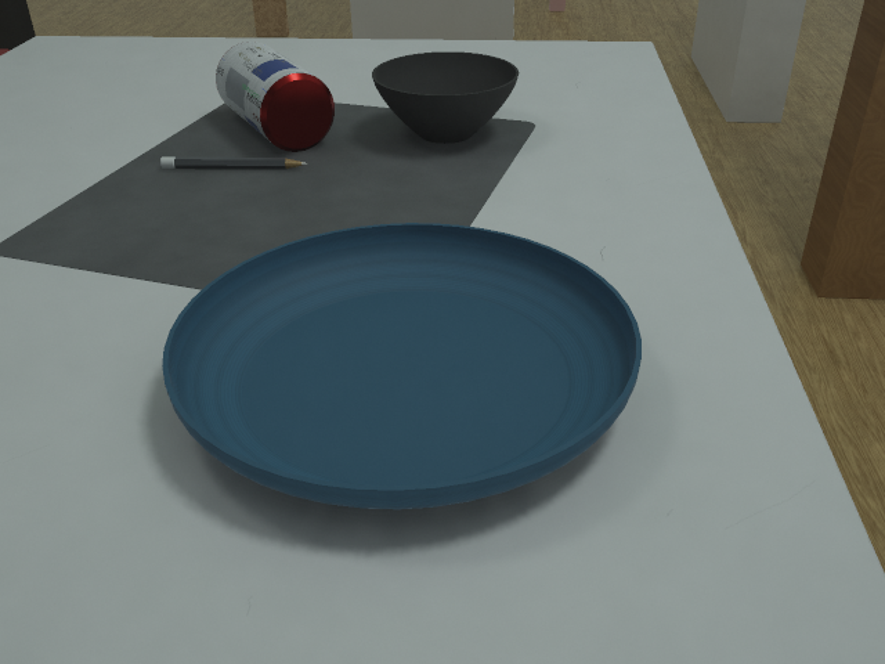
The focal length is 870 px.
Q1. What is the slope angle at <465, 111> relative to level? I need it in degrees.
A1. ~59 deg

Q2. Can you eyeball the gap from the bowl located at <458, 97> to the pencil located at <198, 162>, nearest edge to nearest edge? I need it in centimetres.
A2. ~8.6cm

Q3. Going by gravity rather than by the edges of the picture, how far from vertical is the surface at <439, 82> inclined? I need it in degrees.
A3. ~35 deg

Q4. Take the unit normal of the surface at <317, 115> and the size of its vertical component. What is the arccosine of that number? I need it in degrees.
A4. ~90 deg

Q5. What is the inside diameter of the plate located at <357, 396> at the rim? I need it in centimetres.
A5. ~23.5cm

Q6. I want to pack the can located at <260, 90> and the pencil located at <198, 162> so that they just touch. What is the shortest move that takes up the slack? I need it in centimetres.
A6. ~2.1cm

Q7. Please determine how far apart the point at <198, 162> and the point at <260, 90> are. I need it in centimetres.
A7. ~7.7cm

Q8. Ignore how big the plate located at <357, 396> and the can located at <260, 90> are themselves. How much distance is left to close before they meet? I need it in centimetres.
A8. ~21.1cm

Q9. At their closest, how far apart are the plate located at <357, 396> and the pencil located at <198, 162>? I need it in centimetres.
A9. ~18.0cm

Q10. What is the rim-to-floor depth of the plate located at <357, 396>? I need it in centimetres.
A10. ~3.0cm

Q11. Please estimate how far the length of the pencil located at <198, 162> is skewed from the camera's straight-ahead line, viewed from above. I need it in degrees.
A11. ~87 deg

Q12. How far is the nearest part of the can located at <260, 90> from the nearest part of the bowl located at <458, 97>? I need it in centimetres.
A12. ~3.7cm

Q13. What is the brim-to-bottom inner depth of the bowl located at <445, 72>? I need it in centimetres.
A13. ~5.0cm

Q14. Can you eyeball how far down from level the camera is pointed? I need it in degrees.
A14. ~33 deg

